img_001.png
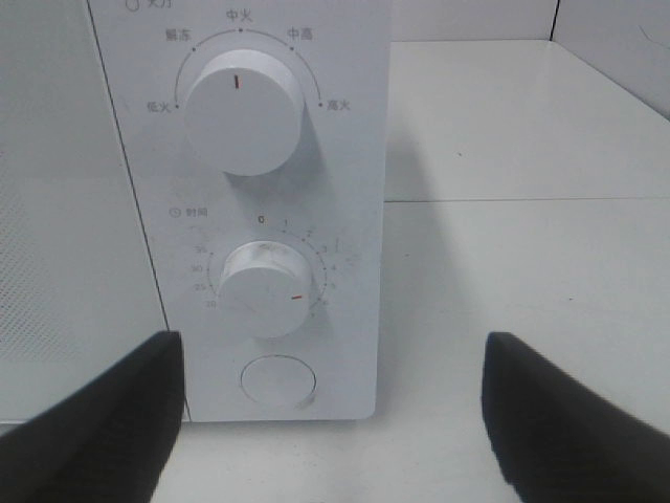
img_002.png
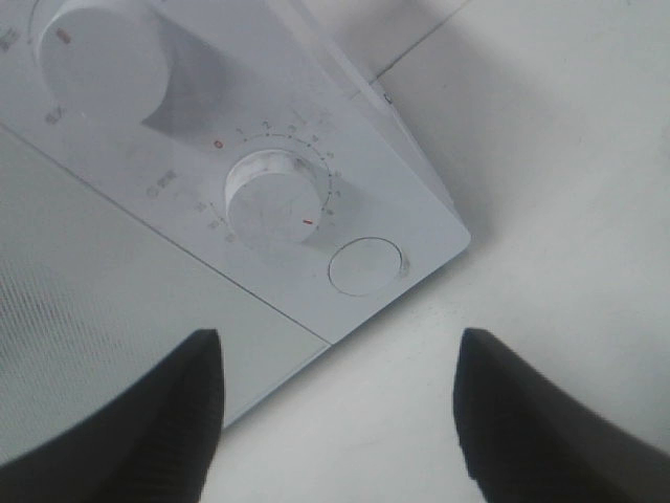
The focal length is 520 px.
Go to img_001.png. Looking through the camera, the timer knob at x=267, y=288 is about 19.9 cm away.
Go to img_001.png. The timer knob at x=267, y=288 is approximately 3.5 cm in width.
